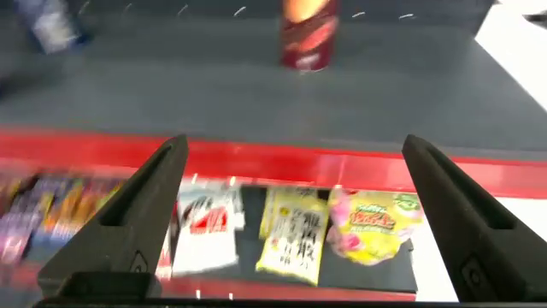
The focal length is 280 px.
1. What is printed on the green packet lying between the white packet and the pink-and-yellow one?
The packet between those two is yellow, not green, and it has dark writing on it.
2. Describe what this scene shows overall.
A gripper with two dark fingers is facing store-style shelving with dark surfaces and red edges. The upper shelf is mostly empty, with a maroon cylindrical container and a blurry blue item toward the back. Below it, several colorful packets are visible, including white and yellow ones.
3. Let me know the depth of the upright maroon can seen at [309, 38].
The camera sees the upright maroon can seen at [309, 38] at a depth of 33 centimetres.
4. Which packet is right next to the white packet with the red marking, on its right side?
A yellow packet with dark writing is next to it on the right.
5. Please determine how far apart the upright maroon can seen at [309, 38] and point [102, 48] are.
The upright maroon can seen at [309, 38] and point [102, 48] sit about 30 centimetres from each other.
